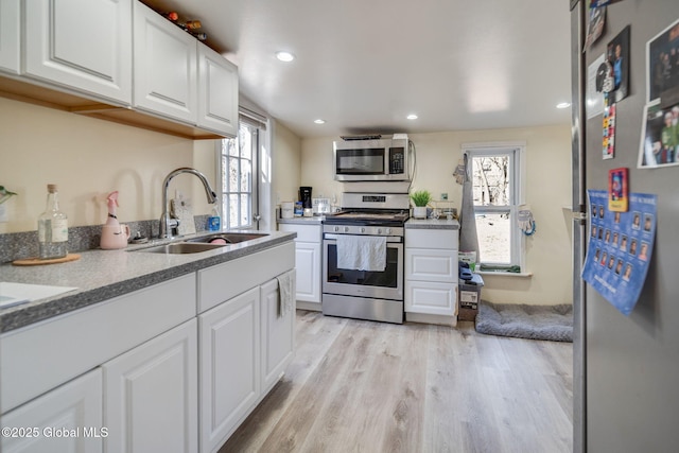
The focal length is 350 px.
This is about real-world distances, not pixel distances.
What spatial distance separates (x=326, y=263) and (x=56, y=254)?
2.35 meters

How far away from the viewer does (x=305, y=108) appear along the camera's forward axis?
310 cm

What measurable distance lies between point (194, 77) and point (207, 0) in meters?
0.37

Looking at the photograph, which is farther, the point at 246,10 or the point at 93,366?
the point at 246,10

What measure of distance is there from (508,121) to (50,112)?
3.44 metres

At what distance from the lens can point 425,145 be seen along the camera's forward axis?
12.4 ft

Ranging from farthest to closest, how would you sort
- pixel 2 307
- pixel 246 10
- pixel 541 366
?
pixel 541 366
pixel 246 10
pixel 2 307

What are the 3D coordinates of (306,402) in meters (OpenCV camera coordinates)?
(-0.19, 1.01, 1.98)

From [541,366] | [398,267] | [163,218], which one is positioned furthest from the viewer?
[398,267]

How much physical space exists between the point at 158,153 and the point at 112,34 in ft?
2.40

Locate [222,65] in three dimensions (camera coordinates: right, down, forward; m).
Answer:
(-0.69, -0.95, 2.03)

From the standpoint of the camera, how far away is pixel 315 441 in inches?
65.1

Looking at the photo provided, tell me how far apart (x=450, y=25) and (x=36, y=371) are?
2.05 meters

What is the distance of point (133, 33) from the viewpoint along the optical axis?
56.6 inches

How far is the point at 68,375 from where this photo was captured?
0.84 metres

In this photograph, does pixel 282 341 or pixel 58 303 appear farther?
pixel 282 341

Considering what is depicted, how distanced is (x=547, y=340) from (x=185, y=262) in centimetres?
293

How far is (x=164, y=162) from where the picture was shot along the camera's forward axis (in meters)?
2.04

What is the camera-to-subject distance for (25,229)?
1319 mm

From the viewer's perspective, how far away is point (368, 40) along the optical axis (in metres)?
1.89

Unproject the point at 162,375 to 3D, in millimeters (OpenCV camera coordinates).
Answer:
(-595, 501, 1164)

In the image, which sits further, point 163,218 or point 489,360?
point 489,360

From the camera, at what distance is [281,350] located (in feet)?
6.85
